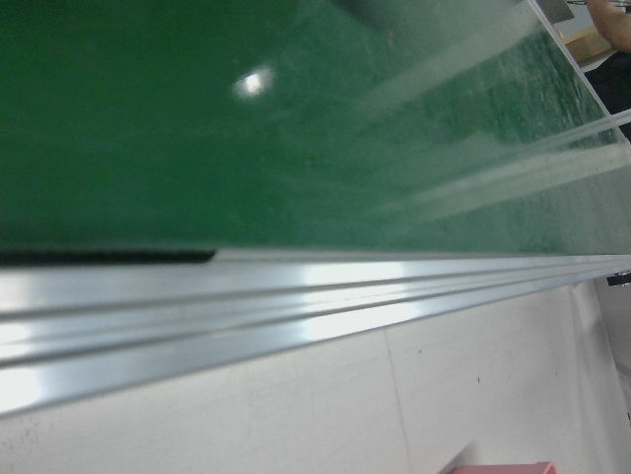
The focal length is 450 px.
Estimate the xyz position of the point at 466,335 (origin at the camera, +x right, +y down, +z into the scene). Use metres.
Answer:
(0.212, 0.138, 0.642)

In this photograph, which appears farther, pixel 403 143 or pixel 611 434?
pixel 611 434

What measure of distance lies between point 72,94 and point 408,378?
489mm

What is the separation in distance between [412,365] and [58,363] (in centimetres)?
49.3

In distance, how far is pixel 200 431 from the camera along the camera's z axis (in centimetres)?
30.2

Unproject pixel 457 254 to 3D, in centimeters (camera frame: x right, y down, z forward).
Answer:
(5.4, 0.6, 17.5)

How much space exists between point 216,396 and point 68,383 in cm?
27.1

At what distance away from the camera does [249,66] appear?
10.7 centimetres

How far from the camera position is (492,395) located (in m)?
0.658

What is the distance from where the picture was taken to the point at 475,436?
59.2 centimetres

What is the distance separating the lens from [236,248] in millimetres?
91

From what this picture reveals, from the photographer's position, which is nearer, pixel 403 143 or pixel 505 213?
pixel 403 143

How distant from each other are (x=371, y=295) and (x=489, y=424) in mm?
606

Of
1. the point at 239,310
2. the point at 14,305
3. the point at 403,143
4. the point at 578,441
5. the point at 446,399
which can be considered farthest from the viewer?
the point at 578,441

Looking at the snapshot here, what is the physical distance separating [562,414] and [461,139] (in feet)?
2.878

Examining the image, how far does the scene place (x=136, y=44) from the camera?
0.277 ft

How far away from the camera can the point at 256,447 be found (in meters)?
0.332

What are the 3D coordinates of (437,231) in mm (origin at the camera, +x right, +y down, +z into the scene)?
(43, -2, 164)

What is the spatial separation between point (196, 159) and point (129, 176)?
0.048ft

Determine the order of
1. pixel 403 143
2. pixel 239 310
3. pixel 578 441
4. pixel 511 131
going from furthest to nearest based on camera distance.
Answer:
pixel 578 441 > pixel 511 131 > pixel 403 143 > pixel 239 310

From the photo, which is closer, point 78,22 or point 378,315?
point 78,22

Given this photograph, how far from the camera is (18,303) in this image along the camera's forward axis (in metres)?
0.062

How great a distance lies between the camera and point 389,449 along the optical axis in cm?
45.1
